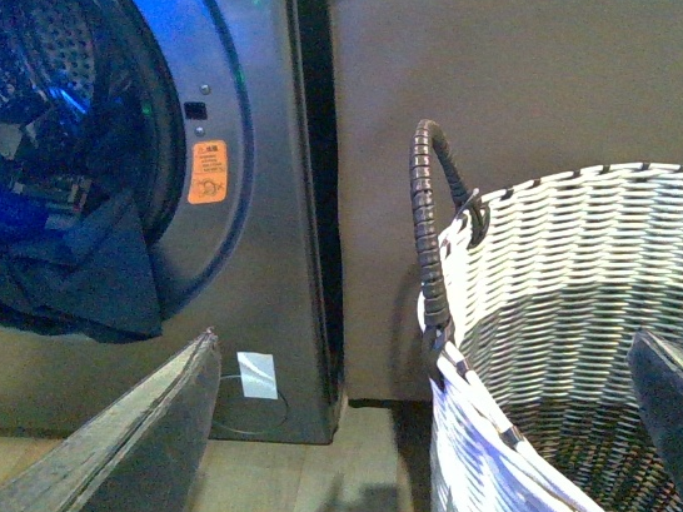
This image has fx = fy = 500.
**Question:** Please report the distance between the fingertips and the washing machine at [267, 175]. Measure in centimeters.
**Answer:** About 37.3 centimeters straight-line.

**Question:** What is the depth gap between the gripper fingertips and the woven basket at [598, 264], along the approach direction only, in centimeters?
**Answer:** 31.3 centimeters from the fingertips.

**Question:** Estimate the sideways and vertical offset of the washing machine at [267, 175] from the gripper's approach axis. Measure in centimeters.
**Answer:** The gripper should go 10.5 centimeters to the left and 11.2 centimeters down.

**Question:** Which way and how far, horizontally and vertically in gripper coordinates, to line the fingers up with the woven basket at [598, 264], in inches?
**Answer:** In the gripper's own frame, pointing the fingers straight at the woven basket at [598, 264] calls for a shift of 8.0 inches to the right and 7.5 inches down.

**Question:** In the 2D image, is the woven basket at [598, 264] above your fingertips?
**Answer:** Yes.

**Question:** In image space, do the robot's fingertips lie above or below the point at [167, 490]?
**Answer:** The robot's fingertips appear above the point at [167, 490] in the image.

